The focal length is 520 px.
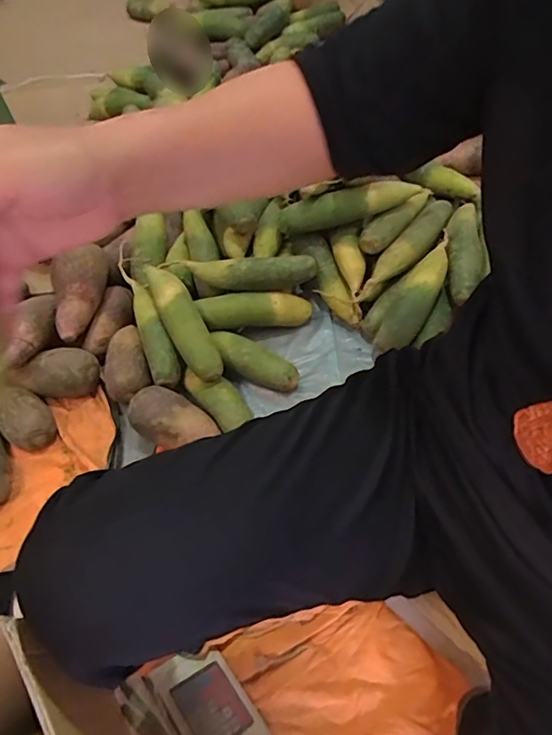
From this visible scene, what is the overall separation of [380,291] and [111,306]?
18.14 inches

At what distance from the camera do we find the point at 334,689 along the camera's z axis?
615 mm

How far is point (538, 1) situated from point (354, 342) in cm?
69.0

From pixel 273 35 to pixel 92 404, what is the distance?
1126mm

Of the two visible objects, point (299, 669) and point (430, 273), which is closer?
point (299, 669)

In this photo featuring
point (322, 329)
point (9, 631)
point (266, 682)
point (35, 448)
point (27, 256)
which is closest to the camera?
point (27, 256)

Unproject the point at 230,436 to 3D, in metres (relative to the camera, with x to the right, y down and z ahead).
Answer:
(-0.031, 0.048, 0.361)

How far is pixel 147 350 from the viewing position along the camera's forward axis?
2.701ft

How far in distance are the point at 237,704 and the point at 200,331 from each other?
19.28 inches

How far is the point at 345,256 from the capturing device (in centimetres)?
88.1

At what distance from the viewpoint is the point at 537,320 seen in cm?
26.5

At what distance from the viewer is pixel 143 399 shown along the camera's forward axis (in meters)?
0.77

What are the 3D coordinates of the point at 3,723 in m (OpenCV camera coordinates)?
(-0.234, 0.306, 0.446)

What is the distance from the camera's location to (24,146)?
24.6 centimetres

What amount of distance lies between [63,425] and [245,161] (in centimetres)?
65.1

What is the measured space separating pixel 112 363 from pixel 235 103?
0.56 meters

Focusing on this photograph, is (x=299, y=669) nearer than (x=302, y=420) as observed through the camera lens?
No

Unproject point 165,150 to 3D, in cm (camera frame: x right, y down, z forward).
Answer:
(-6.2, -12.3, 29.4)

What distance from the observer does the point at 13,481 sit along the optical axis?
80.4 cm

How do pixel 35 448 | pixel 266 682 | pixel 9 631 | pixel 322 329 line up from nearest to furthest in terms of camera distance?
pixel 9 631 < pixel 266 682 < pixel 35 448 < pixel 322 329

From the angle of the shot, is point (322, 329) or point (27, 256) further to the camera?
point (322, 329)

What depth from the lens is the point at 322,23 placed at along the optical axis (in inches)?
57.15

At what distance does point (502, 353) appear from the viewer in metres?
0.30
